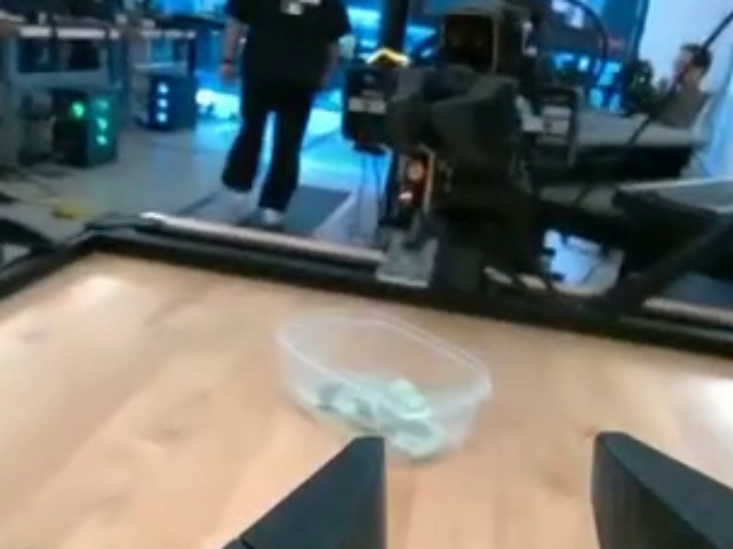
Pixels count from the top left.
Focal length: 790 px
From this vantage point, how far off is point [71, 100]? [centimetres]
526.7 centimetres
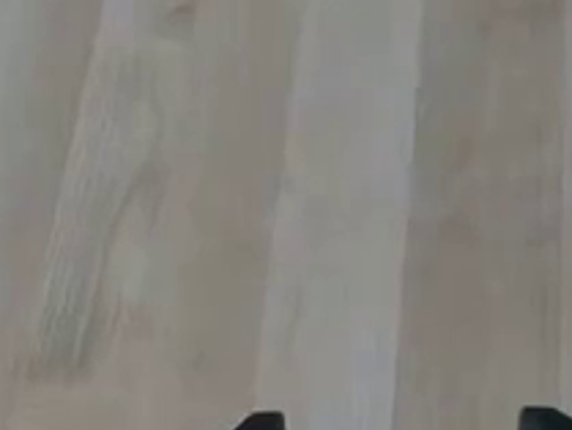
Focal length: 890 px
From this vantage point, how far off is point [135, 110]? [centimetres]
34.7 centimetres
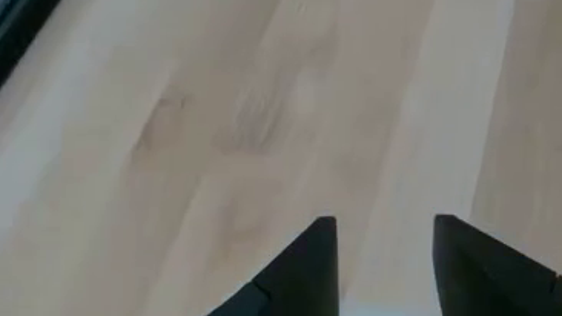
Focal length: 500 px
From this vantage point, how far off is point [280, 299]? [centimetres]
6.9 centimetres
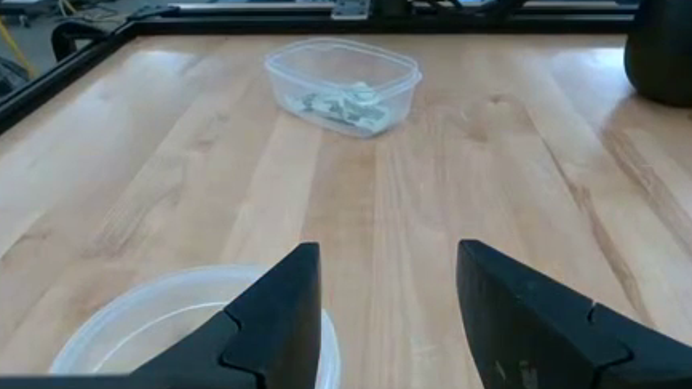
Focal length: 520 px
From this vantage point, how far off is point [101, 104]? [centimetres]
51.7 centimetres
